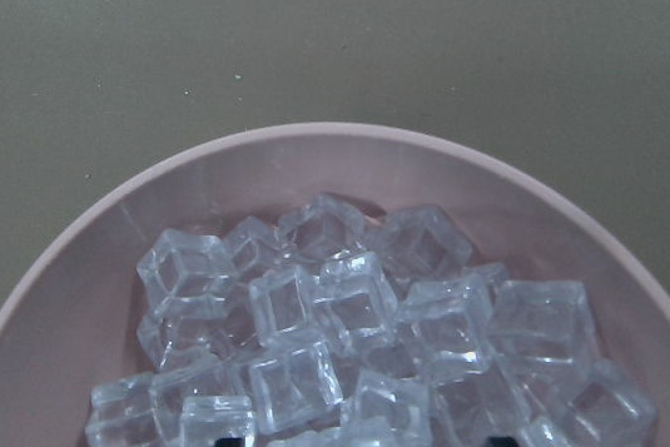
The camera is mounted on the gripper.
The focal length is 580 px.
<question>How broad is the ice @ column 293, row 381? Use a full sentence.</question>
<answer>The ice @ column 293, row 381 has a width of 2.5 centimeters.</answer>
